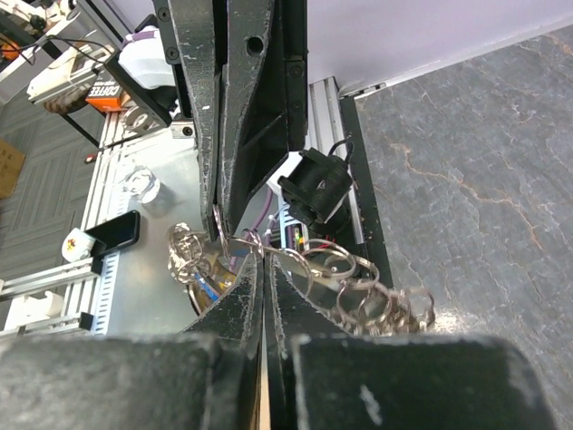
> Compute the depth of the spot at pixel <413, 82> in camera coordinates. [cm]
About 69.0 cm
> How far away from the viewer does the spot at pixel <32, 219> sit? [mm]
About 2300 mm
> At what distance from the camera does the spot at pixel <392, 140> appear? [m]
About 0.649 m
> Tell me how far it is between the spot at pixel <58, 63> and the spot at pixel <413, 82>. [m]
About 1.069 m
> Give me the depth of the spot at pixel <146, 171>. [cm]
About 77.2 cm
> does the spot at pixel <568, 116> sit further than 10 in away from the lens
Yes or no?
Yes
